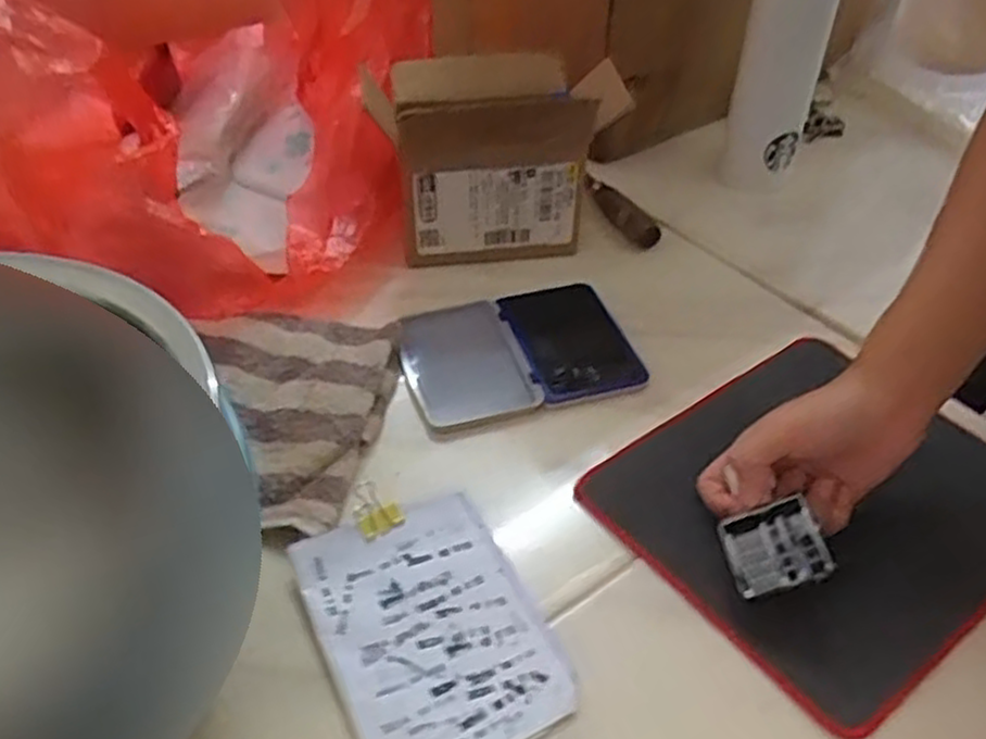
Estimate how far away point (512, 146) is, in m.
0.60
